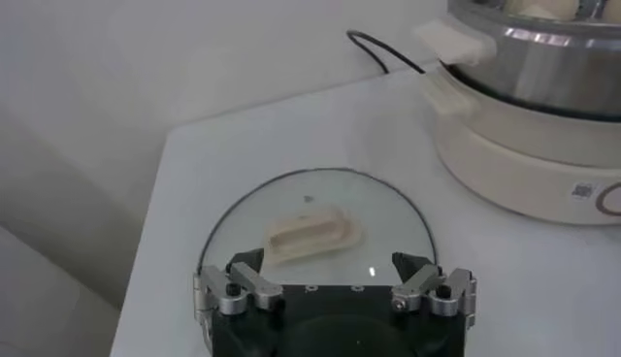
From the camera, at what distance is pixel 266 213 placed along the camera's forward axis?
425 mm

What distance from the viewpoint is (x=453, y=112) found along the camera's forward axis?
1.055 ft

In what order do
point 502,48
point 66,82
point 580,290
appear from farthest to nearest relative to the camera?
point 66,82 → point 580,290 → point 502,48

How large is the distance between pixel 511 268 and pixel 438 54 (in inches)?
8.93

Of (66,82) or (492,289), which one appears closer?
(492,289)

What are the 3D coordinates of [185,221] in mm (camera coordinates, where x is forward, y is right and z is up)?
(452, -177, -54)

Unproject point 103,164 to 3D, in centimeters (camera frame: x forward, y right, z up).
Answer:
(63.2, -41.2, 3.8)

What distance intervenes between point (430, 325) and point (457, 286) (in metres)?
0.03

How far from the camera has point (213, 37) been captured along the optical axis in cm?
53.1

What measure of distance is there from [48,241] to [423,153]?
0.82 meters

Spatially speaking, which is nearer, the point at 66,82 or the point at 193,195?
the point at 193,195

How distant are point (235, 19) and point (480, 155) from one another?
0.43 metres

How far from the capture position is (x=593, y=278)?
0.31 metres

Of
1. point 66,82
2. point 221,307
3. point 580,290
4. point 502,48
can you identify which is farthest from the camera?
point 66,82

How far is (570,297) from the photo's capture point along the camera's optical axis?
299mm

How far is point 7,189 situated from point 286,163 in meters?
0.57

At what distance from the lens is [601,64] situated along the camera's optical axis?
230 mm

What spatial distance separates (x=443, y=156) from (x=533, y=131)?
0.449ft

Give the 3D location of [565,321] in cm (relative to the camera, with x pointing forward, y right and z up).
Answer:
(28.6, 23.0, -12.4)

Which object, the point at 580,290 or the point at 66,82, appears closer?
the point at 580,290

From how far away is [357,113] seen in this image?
0.56 m

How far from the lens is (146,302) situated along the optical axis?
1.234ft

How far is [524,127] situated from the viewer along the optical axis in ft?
0.96
